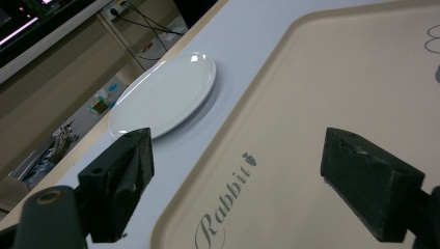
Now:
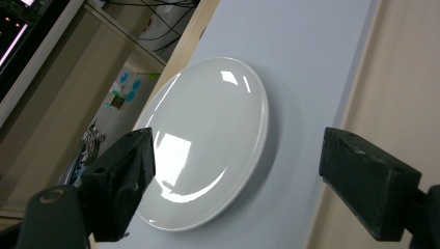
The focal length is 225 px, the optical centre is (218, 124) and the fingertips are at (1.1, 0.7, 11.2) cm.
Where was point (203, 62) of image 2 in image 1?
[186, 55]
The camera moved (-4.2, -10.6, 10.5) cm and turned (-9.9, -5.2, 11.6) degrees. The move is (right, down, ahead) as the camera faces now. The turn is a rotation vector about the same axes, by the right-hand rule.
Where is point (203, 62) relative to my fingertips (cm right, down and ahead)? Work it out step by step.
Match in image 1: (186, 55)
Lens distortion: small
Without the rotation = (186, 55) rotated by (9.9, 5.2, -11.6) degrees = (187, 17)
Parallax in y = 17 - 62 = -45 px
Pixels from centre = 17 - 124 = -107 px
Depth = (focal length · move down - pixels from centre · move ahead) / parallax = (225 · (-10.6) - (-107) · 10.5) / (-45) = (-2385 - (-1123.5)) / (-45) = -1261.5 / (-45) = 28.0 cm
Right of the camera = (x - centre x) · depth / focal length = (203 - 218) · 28.0 / 225 = -1.9 cm
Down from the camera = (y - centre y) · depth / focal length = (62 - 124) · 28.0 / 225 = -7.7 cm
Offset = (right, down, depth) - fingertips = (-1.9, -7.7, 28.0) - (1.1, 0.7, 11.2) = (-3.0, -8.4, 16.8) cm
Between the fingers? no
